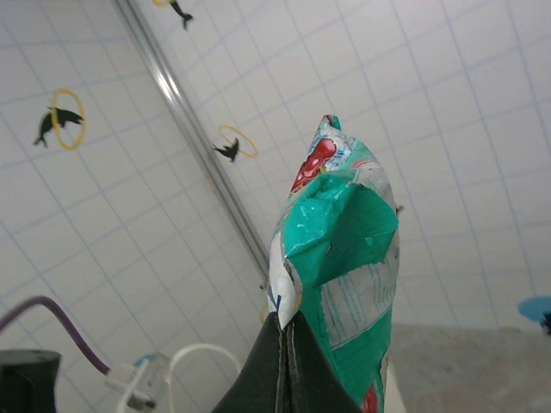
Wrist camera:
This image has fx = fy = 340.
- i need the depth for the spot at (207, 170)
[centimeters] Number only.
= 80.3
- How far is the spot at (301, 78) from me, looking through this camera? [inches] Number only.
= 23.5
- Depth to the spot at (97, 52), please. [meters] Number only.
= 0.668
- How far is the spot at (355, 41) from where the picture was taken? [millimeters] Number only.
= 519
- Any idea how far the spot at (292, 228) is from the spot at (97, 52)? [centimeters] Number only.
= 75.5
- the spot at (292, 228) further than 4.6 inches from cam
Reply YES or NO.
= NO
